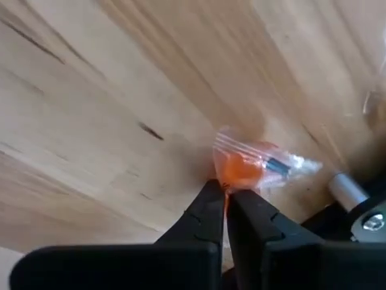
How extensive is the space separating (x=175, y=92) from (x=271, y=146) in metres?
0.05

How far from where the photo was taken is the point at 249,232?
68 millimetres

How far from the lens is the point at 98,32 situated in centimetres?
7.2

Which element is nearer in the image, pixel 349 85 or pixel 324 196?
pixel 349 85

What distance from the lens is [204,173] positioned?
0.11 m

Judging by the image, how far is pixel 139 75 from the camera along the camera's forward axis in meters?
0.08

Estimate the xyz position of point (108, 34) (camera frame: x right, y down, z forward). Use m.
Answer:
(-0.023, -0.030, 0.073)

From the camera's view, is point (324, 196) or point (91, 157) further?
point (324, 196)

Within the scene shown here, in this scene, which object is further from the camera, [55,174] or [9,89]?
[55,174]

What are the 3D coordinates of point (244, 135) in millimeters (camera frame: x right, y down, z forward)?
(20, -4, 103)

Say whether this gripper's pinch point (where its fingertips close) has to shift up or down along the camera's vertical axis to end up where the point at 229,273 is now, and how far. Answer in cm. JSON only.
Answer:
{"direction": "down", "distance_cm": 6.0}

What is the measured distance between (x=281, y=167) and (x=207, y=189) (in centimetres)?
3.9

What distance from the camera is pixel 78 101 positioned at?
82 millimetres

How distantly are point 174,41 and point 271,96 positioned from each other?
41mm

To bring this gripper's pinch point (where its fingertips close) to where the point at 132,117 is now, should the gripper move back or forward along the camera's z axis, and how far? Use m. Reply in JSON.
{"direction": "back", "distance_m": 0.019}

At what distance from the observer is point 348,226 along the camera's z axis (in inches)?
4.67

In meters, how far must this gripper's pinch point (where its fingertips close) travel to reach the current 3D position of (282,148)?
0.03

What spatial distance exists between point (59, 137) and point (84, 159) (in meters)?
0.01

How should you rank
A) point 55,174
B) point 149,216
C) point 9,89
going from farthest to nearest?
point 149,216 > point 55,174 > point 9,89

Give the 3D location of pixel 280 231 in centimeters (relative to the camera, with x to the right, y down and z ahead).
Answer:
(2.1, 2.1, 6.3)

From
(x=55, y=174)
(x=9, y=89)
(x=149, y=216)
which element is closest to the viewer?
(x=9, y=89)

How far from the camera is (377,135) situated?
0.390ft

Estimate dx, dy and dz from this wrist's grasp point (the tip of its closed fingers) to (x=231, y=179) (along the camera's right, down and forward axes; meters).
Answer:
(0.001, -0.005, -0.007)

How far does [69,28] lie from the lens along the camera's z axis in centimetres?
7.0

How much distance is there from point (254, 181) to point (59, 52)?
0.08 metres

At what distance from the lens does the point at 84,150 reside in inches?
3.66

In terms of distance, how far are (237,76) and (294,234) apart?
0.05m
